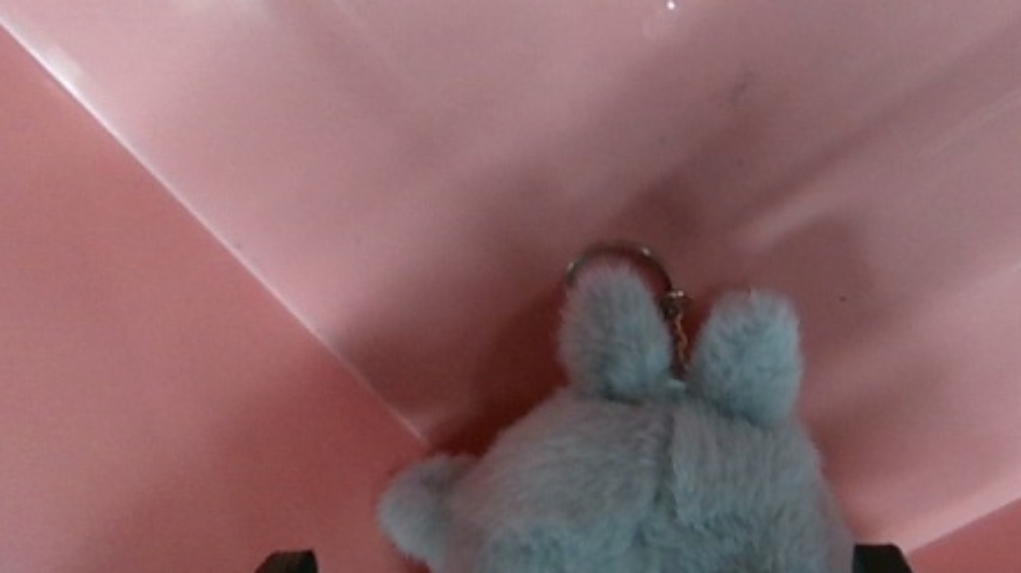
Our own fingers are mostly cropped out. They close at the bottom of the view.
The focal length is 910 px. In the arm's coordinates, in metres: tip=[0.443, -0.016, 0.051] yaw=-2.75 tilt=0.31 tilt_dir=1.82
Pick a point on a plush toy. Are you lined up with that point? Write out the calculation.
Plush toy: pixel (637, 557)
Spot straight below the gripper: (593, 511)
Offset right in the image ≈ 0.008 m
Offset up in the image ≈ -0.007 m
Image right, in the arm's axes = (cos(yaw), sin(yaw)) = (cos(-2.75), sin(-2.75)) = (-0.924, -0.382)
Image up, in the arm's axes = (-sin(yaw), cos(yaw)) = (0.382, -0.924)
Move = offset right × image right + offset up × image up = 0.008 × (-0.924, -0.382) + (-0.007) × (0.382, -0.924) = (-0.010, 0.003) m
Goal = tip + move = (0.443, -0.016) + (-0.010, 0.003) = (0.433, -0.013) m
Length of the move = √((-0.010)² + 0.003²) = 0.010 m
Lined up (within 0.02 m)? 0.010 < 0.02, so yes
